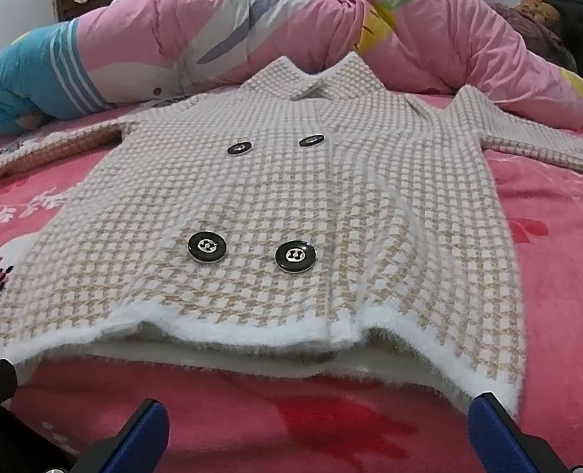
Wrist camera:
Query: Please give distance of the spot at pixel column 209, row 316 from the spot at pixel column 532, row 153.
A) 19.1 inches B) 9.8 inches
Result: A
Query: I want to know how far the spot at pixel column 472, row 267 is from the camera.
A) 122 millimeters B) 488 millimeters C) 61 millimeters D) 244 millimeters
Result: D
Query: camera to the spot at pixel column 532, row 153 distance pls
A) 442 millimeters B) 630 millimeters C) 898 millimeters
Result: A
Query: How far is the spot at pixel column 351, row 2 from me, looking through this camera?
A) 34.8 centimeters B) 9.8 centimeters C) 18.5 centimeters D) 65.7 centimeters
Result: D
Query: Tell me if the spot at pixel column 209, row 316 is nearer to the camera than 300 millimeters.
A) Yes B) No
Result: A
